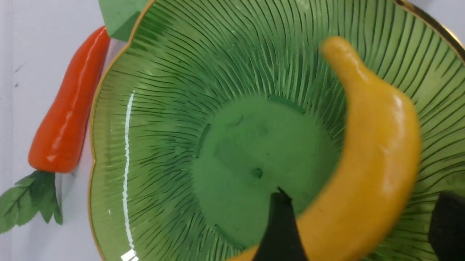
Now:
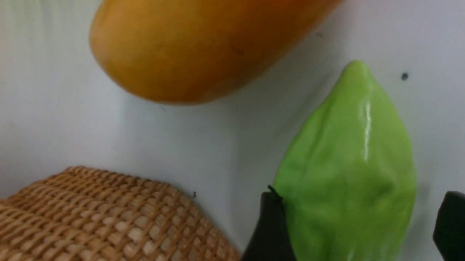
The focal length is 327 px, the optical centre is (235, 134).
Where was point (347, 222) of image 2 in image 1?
out of view
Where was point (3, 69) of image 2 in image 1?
out of view
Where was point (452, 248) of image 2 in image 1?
on the gripper
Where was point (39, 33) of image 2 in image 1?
out of view
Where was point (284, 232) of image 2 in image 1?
on the gripper
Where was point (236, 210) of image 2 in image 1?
out of view
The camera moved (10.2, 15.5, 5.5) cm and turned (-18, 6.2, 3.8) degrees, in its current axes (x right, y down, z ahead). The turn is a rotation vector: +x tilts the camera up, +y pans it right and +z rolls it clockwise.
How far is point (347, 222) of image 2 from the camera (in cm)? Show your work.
Same point in image 1: out of view, so can't triangulate
Depth by eye ≈ 11.1 cm
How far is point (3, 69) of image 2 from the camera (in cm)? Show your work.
Same point in image 1: out of view, so can't triangulate
Depth by eye ≈ 23.5 cm
